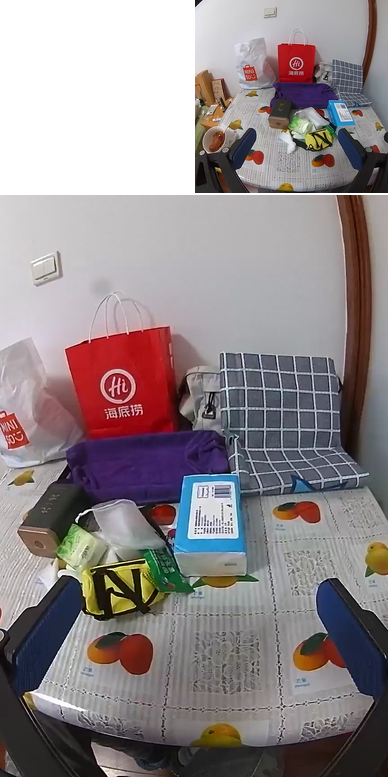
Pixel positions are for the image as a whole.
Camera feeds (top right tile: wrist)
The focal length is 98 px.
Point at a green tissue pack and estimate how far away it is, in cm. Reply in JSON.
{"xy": [301, 125], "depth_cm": 35.1}
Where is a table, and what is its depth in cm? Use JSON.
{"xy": [270, 162], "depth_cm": 27.1}
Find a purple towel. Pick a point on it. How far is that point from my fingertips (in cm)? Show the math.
Where the fingertips would meet: at (297, 126), depth ≈ 13.1 cm
Purple towel: at (303, 94), depth ≈ 58.6 cm
Ahead = object depth − fingertip depth = 58.6 − 13.1 = 45.5 cm
Right of the fingertips ≈ 3.8 cm
Down from the fingertips ≈ -7.6 cm
Total distance = √(ahead² + right² + down²) = √(45.5² + 3.8² + (-7.6)²) = 46.3 cm
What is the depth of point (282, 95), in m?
0.56
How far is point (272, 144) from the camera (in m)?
0.33
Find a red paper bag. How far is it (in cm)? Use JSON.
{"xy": [296, 64], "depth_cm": 58.0}
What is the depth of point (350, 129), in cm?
36.8
